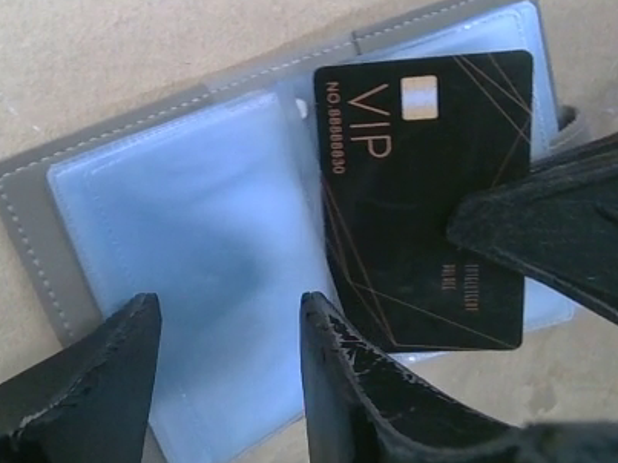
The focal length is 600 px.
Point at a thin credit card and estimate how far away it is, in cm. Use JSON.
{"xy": [425, 132], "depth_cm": 15.3}
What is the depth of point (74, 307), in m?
0.153
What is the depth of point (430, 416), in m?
0.074
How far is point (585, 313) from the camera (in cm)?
22.3
